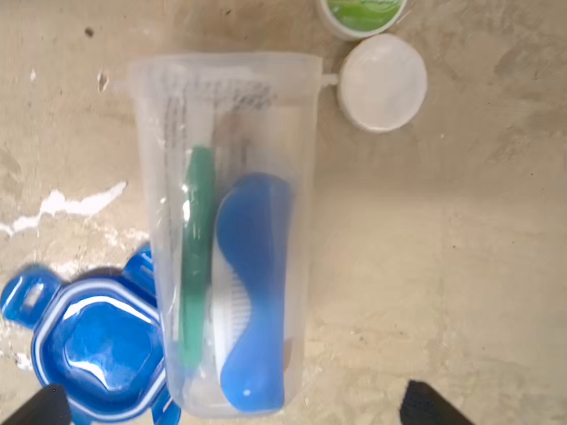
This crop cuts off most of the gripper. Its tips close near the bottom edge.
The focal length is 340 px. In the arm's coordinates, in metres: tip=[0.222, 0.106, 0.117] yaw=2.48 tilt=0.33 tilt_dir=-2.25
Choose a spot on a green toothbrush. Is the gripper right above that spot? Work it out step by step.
Green toothbrush: pixel (193, 296)
Spot straight below the gripper: (235, 327)
Error right in the picture ≈ -0.016 m
Error up in the picture ≈ 0.013 m
Picture right, in the arm's axes = (cos(yaw), sin(yaw)) = (cos(2.48), sin(2.48)) = (-0.789, 0.614)
Picture up, in the arm's axes = (-sin(yaw), cos(yaw)) = (-0.614, -0.789)
Move = error right × picture right + error up × picture up = -0.016 × (-0.789, 0.614) + 0.013 × (-0.614, -0.789) = (0.005, -0.020) m
Goal = tip + move = (0.222, 0.106) + (0.005, -0.020) = (0.227, 0.086) m
Distance to move = √(0.005² + (-0.020)²) = 0.021 m
Lined up (within 0.02 m)? 0.021 ≥ 0.02, so no
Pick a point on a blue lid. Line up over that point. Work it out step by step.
Blue lid: pixel (94, 319)
Spot straight below the gripper: (235, 327)
Error right in the picture ≈ -0.084 m
Error up in the picture ≈ -0.027 m (measured parallel to the ground, though from here the point appears above the landing spot)
Picture right, in the arm's axes = (cos(yaw), sin(yaw)) = (cos(2.48), sin(2.48)) = (-0.789, 0.614)
Picture up, in the arm's axes = (-sin(yaw), cos(yaw)) = (-0.614, -0.789)
Move = error right × picture right + error up × picture up = -0.084 × (-0.789, 0.614) + (-0.027) × (-0.614, -0.789) = (0.083, -0.030) m
Goal = tip + move = (0.222, 0.106) + (0.083, -0.030) = (0.305, 0.076) m
Distance to move = √(0.083² + (-0.030)²) = 0.088 m
Lined up before the move (within 0.02 m)? 0.088 ≥ 0.02, so no
